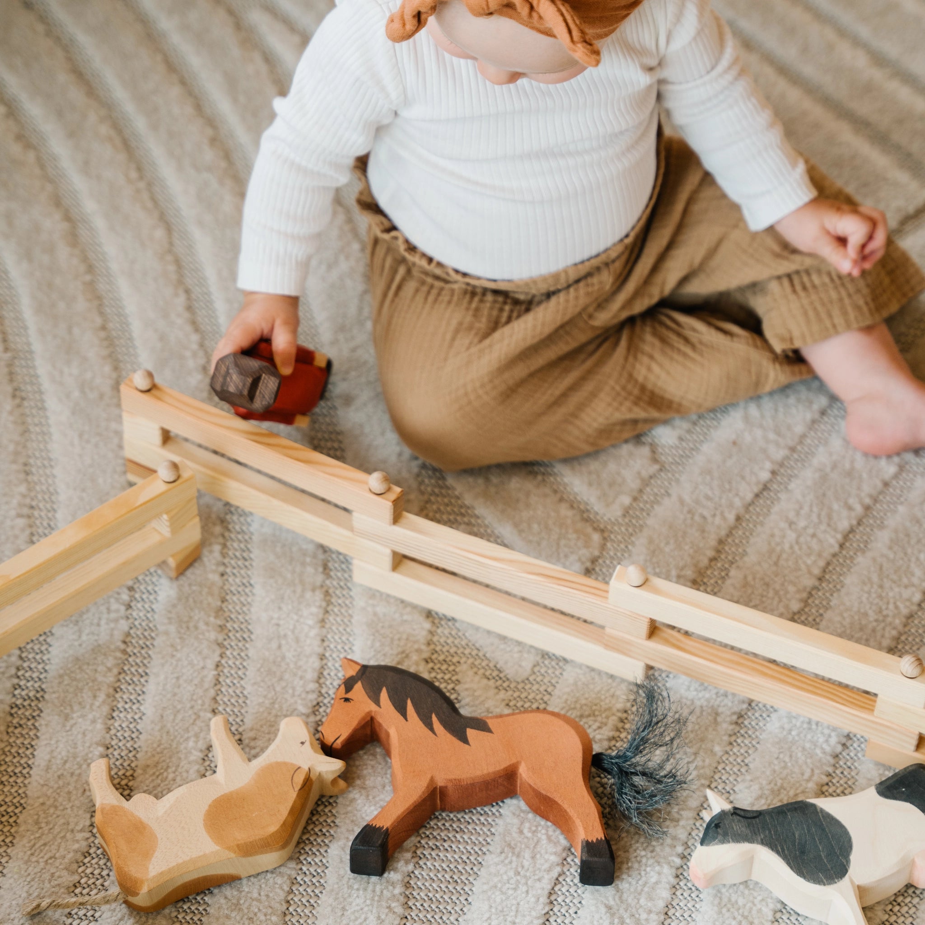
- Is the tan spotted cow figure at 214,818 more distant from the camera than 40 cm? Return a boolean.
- true
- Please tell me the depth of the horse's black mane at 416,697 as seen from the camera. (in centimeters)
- approx. 82.4 cm
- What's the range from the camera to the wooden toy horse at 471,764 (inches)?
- approx. 31.7 in
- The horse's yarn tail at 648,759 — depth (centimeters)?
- approx. 82.5 cm
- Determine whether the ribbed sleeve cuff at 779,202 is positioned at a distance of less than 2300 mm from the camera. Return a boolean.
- true
